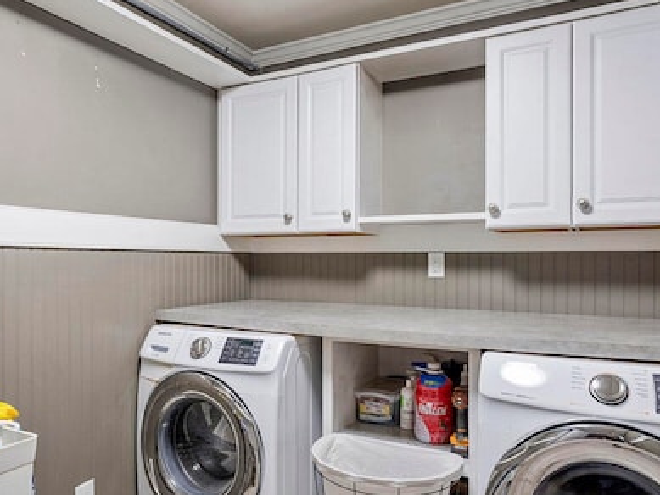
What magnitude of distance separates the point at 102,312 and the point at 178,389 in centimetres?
43

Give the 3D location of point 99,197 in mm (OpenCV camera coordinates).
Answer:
(-920, -198, 2025)

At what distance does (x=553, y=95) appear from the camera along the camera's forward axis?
6.68 feet

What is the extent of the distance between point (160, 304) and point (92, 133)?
2.54 feet

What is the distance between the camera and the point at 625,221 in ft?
6.32

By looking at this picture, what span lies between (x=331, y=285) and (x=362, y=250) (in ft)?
0.86

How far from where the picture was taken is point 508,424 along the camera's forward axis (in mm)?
1531

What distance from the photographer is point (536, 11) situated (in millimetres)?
2363

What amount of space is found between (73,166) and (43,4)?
1.83 ft

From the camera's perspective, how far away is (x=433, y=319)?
2.09 m

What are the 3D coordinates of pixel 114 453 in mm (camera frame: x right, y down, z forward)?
(-877, 838, 2014)

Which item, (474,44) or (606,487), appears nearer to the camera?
(606,487)

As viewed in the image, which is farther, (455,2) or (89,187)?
(455,2)

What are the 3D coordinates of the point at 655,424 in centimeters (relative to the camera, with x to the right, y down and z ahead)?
(82, 45, 137)

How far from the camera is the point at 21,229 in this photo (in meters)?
1.71

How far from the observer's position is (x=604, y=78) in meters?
1.96

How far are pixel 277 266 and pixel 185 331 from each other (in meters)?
0.94

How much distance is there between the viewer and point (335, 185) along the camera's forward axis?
2.42m

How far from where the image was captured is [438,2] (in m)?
2.44

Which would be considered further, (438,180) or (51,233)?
(438,180)

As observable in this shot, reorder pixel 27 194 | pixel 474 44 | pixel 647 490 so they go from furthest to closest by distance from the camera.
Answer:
1. pixel 474 44
2. pixel 27 194
3. pixel 647 490

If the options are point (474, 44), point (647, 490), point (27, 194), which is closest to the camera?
point (647, 490)

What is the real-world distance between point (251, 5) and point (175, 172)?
32.2 inches
